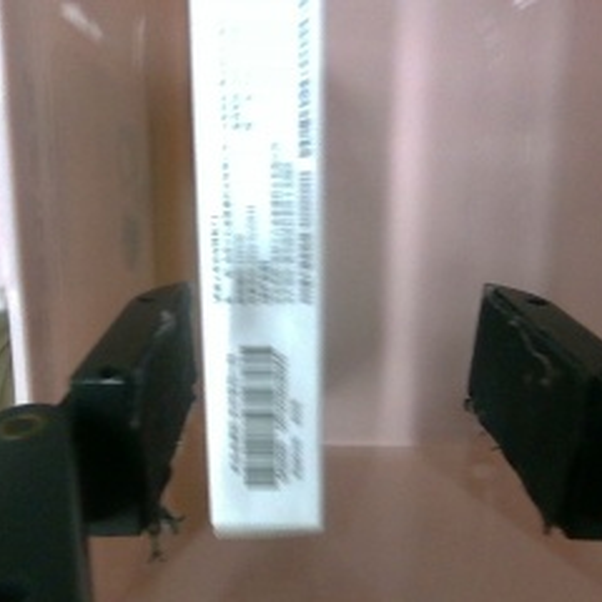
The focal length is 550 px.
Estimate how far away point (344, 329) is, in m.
0.23
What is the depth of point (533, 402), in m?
0.08
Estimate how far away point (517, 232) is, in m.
0.22
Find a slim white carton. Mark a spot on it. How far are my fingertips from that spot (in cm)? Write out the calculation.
Where the fingertips would meet: pixel (323, 332), depth ≈ 11.2 cm
Slim white carton: pixel (264, 252), depth ≈ 11.1 cm
Ahead = object depth − fingertip depth = 11.1 − 11.2 = -0.1 cm
Right of the fingertips ≈ -1.2 cm
Down from the fingertips ≈ -1.6 cm
Distance = √(ahead² + right² + down²) = √((-0.1)² + (-1.2)² + (-1.6)²) = 2.0 cm
